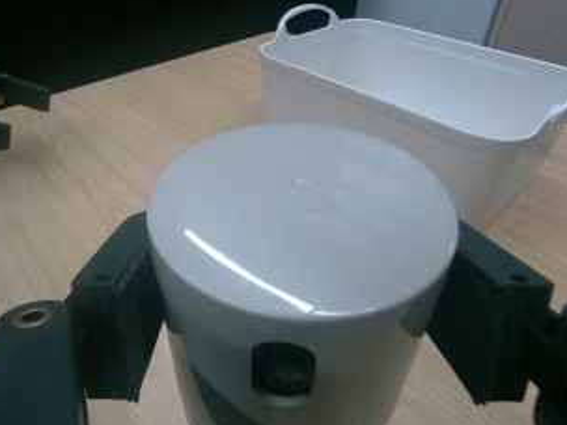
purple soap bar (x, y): no purple soap bar in this image
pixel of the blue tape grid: blue tape grid not found
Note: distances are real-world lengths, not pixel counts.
point-to-point distance point [221, 92]–point [27, 172]: 258 millimetres
true distance point [344, 280] to point [82, 140]: 447 millimetres
